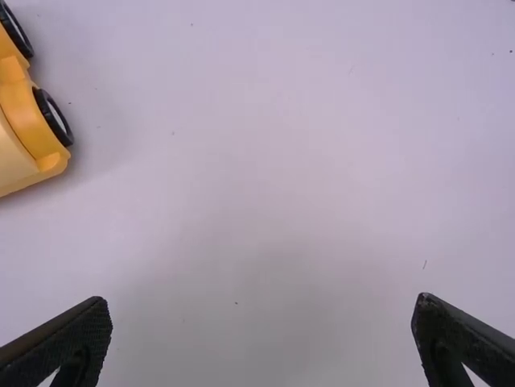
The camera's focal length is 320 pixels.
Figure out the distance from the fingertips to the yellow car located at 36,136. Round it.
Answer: 12 cm
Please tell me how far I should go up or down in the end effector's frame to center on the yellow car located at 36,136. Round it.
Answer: up by 4 cm
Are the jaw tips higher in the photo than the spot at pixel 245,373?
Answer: yes
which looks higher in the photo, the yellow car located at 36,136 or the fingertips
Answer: the yellow car located at 36,136
